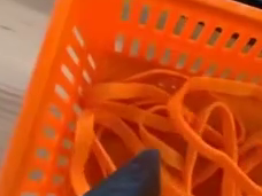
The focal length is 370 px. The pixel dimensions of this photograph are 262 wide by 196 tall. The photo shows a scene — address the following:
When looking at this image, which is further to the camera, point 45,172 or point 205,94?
point 205,94

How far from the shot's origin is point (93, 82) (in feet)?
0.543

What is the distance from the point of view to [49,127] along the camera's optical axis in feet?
0.416

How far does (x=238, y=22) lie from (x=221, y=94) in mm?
44

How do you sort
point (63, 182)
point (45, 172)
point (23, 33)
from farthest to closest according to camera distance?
point (23, 33) > point (63, 182) > point (45, 172)

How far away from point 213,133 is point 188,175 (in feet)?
0.070

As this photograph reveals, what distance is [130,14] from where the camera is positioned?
0.463 ft

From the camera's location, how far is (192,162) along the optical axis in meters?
0.152

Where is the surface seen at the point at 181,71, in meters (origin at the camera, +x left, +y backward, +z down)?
(-0.024, -0.170, -0.012)

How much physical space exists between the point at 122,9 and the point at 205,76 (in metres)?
0.052

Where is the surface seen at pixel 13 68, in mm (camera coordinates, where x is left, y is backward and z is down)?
(51, -175, -13)

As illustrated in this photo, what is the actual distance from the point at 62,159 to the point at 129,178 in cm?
6.9

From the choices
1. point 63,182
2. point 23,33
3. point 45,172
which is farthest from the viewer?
point 23,33

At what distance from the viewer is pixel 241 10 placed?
128mm

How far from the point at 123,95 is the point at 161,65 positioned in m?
0.025

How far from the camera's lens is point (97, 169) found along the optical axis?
0.160 m

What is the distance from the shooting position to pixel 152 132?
0.159 m

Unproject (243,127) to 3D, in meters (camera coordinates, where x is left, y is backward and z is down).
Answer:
(-0.051, -0.164, 0.014)

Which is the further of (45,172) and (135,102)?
(135,102)

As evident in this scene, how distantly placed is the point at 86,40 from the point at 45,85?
37mm

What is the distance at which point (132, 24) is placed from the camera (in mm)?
147

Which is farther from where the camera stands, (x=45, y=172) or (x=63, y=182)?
(x=63, y=182)

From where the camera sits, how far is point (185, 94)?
164mm
